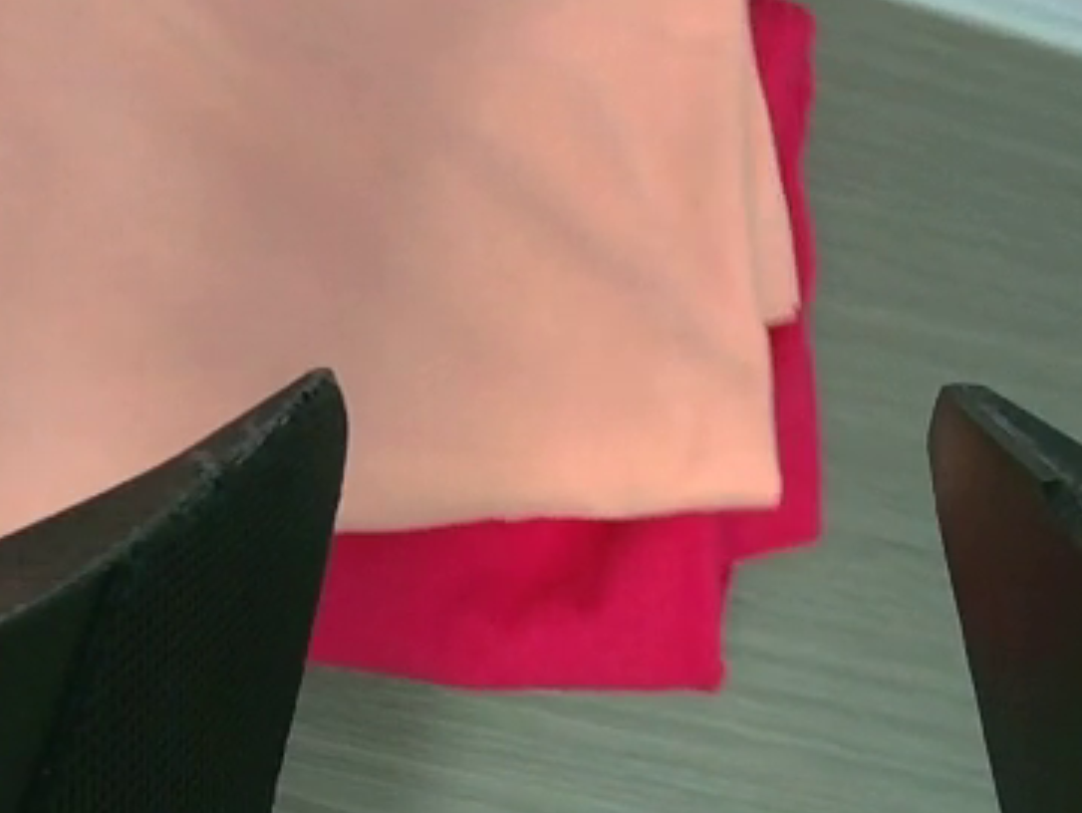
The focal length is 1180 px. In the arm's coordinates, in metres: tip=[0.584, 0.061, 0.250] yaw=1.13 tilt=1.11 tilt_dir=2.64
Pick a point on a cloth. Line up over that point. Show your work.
Cloth: pixel (390, 106)
Going straight down, the gripper lands at: (579, 475)
Offset right in the image ≈ -0.055 m
Offset up in the image ≈ 0.105 m
Image right, in the arm's axes = (cos(yaw), sin(yaw)) = (cos(1.13), sin(1.13)) = (0.427, 0.904)
Image up, in the arm's axes = (-sin(yaw), cos(yaw)) = (-0.904, 0.427)
Move = offset right × image right + offset up × image up = -0.055 × (0.427, 0.904) + 0.105 × (-0.904, 0.427) = (-0.118, -0.005) m
Target = tip + move = (0.584, 0.061) + (-0.118, -0.005) = (0.466, 0.056) m
Length of the move = √((-0.118)² + (-0.005)²) = 0.118 m
Lined up to begin with (within 0.02 m)? 0.118 ≥ 0.02, so no
